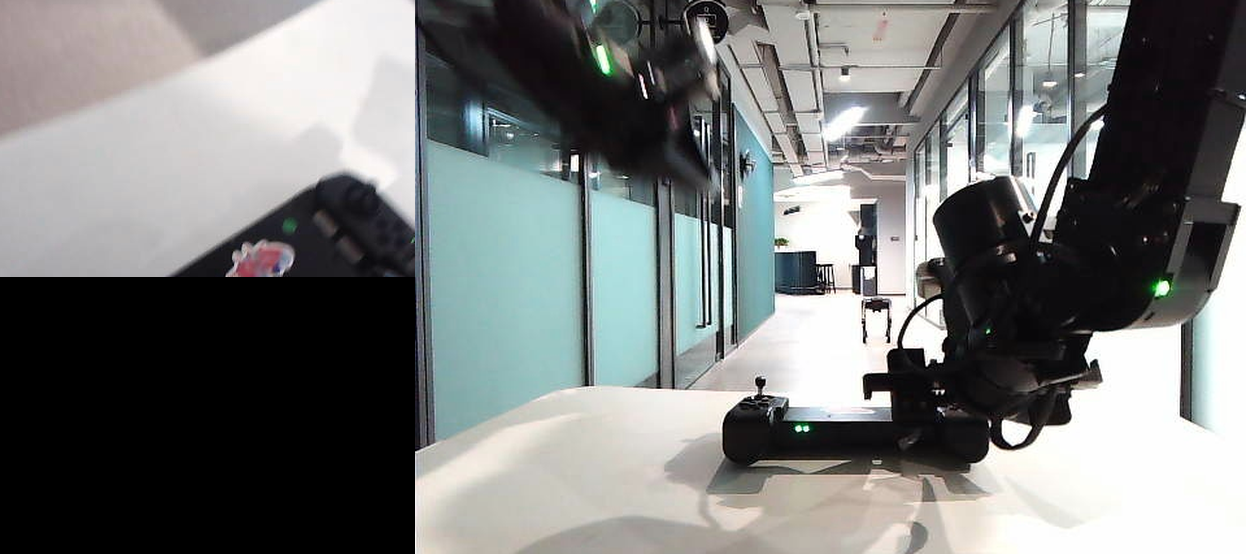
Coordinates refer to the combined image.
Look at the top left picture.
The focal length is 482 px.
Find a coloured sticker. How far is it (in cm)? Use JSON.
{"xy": [261, 264], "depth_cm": 33.0}
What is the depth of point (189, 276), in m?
0.315
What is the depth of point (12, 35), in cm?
129.6
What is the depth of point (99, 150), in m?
0.377
